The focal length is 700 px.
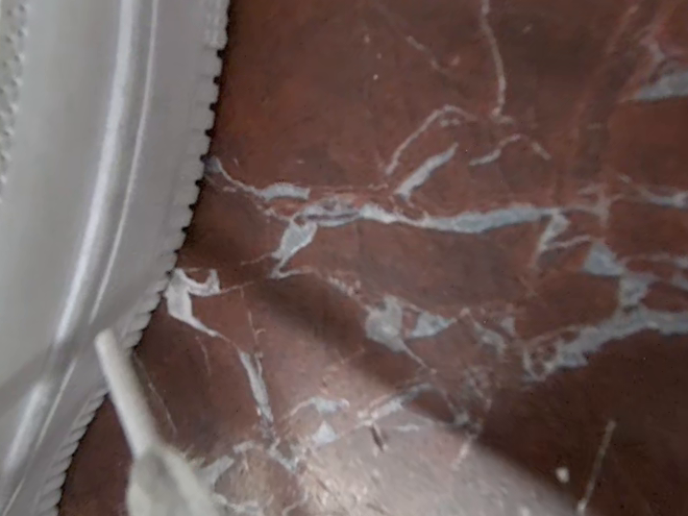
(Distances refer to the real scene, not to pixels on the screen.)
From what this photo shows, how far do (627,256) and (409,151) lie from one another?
0.125 ft

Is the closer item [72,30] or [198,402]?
[72,30]

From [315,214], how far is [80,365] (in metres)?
0.053

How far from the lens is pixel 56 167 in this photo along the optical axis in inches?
4.27

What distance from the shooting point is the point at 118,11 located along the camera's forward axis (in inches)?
4.28

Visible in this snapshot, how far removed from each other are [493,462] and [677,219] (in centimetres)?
4.7

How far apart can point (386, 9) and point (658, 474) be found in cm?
8.2

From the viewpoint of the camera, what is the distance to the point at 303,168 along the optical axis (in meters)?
0.132

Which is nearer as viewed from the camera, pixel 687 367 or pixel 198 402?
pixel 687 367

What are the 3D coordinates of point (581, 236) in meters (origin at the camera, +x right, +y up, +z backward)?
(0.036, 0.003, -0.113)

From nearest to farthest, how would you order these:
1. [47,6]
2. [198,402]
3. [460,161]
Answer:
[47,6] < [460,161] < [198,402]

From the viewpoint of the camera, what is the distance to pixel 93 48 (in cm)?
10.7

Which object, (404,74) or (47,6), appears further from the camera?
(404,74)

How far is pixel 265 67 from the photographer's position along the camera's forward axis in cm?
13.3

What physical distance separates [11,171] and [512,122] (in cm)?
7.9

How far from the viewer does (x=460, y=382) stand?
124 mm

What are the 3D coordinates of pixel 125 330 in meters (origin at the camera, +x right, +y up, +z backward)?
(-0.046, -0.014, -0.144)

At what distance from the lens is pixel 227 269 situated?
142 mm

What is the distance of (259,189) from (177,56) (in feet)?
0.095

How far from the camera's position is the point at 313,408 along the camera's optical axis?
13.8 cm

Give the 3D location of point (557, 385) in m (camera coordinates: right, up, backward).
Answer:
(0.033, -0.019, -0.118)

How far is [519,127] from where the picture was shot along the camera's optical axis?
0.115 meters

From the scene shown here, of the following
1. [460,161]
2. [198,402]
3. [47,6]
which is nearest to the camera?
[47,6]
